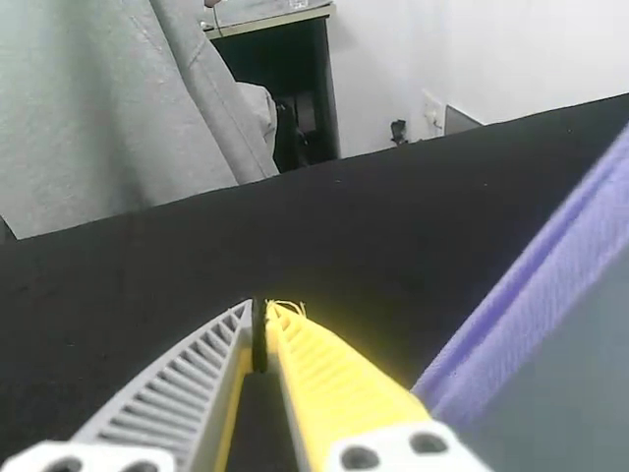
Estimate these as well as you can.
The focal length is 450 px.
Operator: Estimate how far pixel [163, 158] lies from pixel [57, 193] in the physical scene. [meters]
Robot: They're about 0.124 m apart.
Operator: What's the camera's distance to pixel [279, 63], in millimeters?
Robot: About 1295 mm.
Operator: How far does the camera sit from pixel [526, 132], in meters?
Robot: 0.406 m from the camera.
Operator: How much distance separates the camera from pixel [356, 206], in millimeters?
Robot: 367 mm.
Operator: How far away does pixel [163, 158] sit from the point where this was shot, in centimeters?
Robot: Its depth is about 52.3 cm.
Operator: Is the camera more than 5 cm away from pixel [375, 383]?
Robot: Yes.
